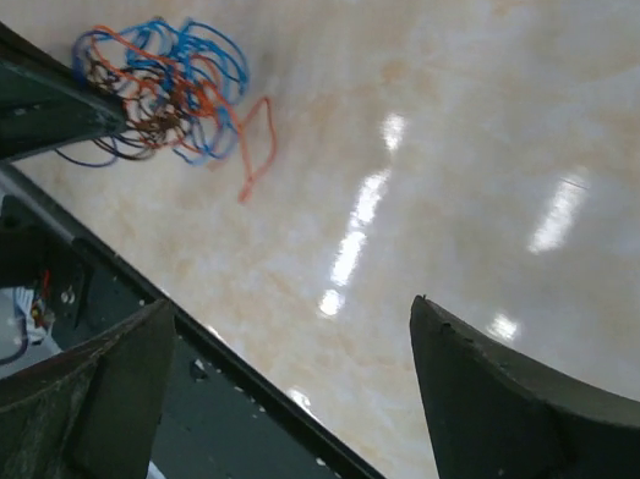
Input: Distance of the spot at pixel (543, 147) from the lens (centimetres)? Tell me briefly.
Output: Somewhere near 21.8 centimetres.
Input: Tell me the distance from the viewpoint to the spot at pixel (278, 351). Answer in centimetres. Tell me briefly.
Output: About 31.5 centimetres.
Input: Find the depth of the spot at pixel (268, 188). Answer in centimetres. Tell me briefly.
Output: Depth: 31.5 centimetres.
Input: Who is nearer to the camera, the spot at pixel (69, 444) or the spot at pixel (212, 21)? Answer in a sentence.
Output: The spot at pixel (69, 444) is closest.
